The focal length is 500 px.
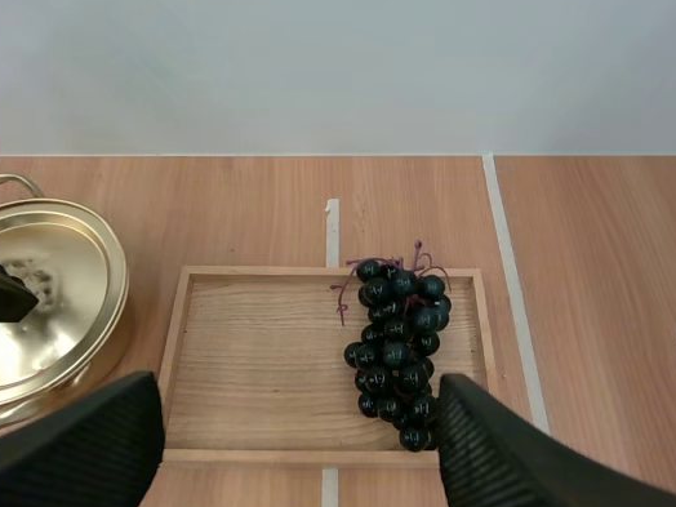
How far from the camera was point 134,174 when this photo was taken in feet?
1.72

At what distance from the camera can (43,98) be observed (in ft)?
1.54

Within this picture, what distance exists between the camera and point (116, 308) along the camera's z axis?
364mm

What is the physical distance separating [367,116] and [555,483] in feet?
1.47

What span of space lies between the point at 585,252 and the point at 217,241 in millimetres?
348

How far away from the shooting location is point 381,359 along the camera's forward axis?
367 mm

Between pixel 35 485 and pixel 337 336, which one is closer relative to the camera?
pixel 35 485

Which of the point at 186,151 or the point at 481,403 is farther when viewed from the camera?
the point at 186,151

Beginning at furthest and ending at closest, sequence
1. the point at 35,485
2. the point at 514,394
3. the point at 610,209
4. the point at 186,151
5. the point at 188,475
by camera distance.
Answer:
the point at 186,151 → the point at 610,209 → the point at 514,394 → the point at 188,475 → the point at 35,485

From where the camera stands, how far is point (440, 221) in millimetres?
485

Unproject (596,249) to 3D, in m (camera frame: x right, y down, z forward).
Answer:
(0.246, -0.004, 0.464)

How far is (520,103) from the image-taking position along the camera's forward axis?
46.7 cm

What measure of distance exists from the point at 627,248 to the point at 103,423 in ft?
1.61

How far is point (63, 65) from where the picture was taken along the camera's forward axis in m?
0.44

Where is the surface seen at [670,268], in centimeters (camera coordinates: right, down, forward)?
(31.0, 1.4, 45.2)

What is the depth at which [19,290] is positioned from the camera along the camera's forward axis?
34.7 cm

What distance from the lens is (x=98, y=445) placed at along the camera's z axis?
8.8 centimetres

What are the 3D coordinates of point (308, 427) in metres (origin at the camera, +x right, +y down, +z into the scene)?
(-0.022, 0.133, 0.380)

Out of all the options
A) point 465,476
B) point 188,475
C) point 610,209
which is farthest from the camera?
point 610,209

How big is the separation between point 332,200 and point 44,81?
0.918ft

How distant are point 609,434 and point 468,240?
20.0 centimetres

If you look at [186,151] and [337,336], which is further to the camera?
[186,151]

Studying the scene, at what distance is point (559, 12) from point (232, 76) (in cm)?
27.5
